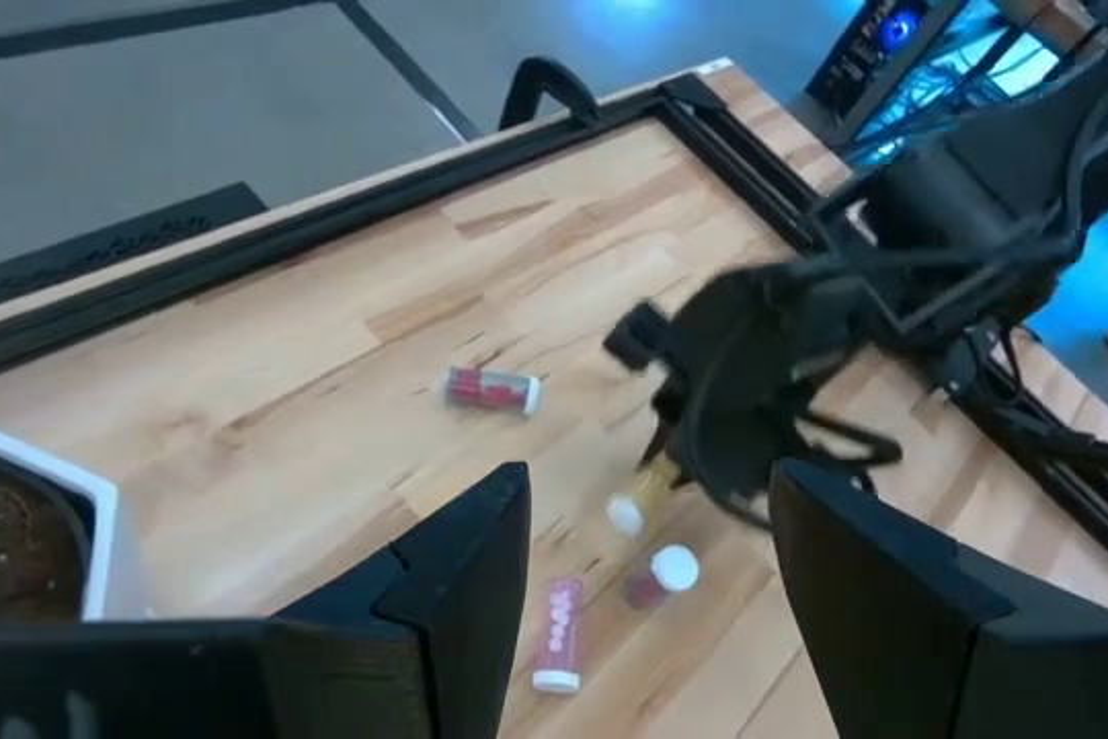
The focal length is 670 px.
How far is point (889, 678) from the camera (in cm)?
7.2
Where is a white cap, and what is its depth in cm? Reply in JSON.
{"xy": [676, 567], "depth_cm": 39.4}
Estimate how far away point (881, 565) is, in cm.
7.2
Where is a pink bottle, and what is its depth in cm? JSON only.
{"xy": [557, 678], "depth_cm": 37.5}
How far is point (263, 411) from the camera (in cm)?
42.2
